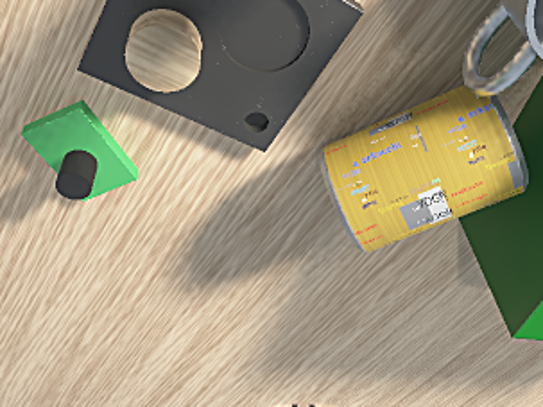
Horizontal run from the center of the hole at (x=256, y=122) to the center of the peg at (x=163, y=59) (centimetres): 7.3 centimeters
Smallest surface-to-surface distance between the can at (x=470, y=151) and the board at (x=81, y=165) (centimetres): 12.0 centimeters
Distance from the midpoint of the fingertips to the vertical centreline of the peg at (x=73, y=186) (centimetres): 14.9 centimeters
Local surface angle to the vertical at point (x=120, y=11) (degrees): 90 degrees
